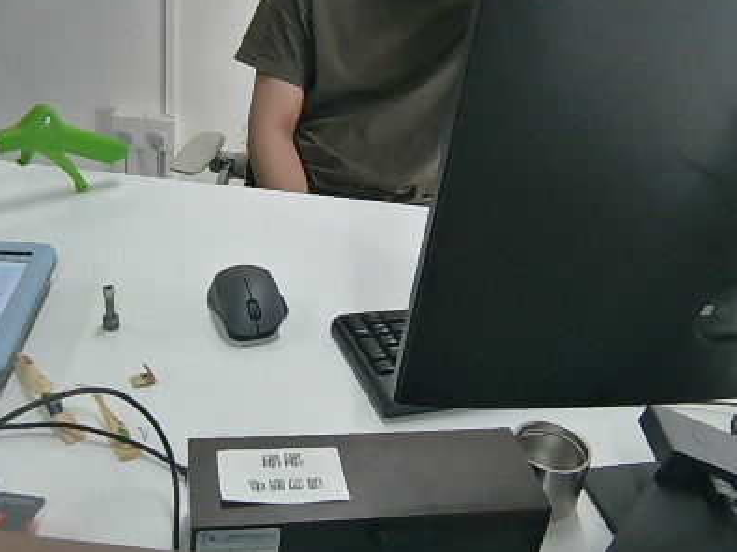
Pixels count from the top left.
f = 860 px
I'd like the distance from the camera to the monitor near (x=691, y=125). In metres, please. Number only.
0.438
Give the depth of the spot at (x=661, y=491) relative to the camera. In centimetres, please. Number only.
61.3
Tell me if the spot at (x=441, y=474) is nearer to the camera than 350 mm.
no
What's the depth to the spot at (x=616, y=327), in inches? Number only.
19.9
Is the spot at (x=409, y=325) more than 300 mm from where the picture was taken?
yes
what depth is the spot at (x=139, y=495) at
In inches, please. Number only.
23.8
